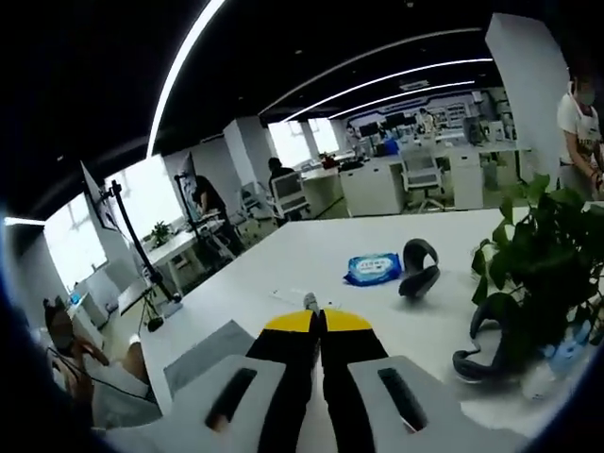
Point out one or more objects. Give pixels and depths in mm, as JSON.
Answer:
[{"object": "white table", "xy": [311, 260], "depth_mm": 802}, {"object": "blue packet", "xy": [374, 268], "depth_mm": 577}]

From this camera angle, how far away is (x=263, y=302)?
624 millimetres

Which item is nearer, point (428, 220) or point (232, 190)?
point (428, 220)

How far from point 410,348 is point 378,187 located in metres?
2.50

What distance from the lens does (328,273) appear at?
680 mm

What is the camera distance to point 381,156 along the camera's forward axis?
3304mm

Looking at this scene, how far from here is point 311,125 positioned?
231.62 inches

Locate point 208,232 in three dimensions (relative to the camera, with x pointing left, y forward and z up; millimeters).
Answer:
(1313, 2254, -163)

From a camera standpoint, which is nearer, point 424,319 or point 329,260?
point 424,319

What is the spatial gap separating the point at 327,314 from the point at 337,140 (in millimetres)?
6661

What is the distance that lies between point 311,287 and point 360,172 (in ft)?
7.61

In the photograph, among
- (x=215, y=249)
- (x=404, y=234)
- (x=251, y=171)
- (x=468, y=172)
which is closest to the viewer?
(x=404, y=234)

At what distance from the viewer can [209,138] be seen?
176.49 inches

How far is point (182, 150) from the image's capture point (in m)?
4.10

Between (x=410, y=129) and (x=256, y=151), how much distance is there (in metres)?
4.22

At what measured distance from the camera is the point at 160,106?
174.3cm

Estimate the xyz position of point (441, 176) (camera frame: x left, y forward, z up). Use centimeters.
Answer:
(-157.4, 204.4, 52.5)

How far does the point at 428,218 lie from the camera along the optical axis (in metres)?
0.77
